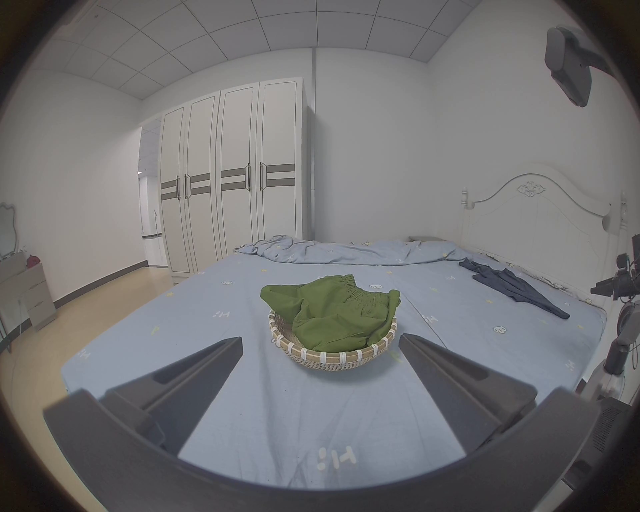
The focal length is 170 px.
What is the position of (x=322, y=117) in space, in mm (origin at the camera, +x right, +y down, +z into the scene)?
(27, -1569, 1626)

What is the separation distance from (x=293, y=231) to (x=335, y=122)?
53.86 inches

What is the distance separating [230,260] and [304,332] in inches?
35.70

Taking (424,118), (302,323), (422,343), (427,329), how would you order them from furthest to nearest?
1. (424,118)
2. (427,329)
3. (302,323)
4. (422,343)

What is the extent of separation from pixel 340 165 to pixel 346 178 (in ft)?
0.51

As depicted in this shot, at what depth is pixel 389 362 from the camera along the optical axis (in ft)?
0.99

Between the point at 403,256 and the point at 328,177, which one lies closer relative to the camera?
the point at 403,256

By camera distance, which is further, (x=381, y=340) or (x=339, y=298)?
(x=339, y=298)

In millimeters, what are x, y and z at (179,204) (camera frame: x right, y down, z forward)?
(-1415, -523, 1389)

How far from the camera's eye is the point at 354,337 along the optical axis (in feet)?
1.00

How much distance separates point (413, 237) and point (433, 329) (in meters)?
1.72

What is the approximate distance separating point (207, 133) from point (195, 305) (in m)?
1.62

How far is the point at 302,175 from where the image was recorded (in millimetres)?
1402

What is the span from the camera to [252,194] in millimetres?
1377

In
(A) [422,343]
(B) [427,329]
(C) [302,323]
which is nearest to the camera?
(A) [422,343]

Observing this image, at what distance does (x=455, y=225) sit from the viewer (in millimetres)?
1495

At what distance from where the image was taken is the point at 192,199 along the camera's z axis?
4.525 feet

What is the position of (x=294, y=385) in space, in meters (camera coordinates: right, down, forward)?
(-0.044, 0.227, 0.257)

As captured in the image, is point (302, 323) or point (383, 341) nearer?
point (383, 341)

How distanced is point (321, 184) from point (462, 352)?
187.4 centimetres

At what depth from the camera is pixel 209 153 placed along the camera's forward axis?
4.151 ft

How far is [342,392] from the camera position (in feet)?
0.80

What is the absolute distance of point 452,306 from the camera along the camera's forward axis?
0.48 meters
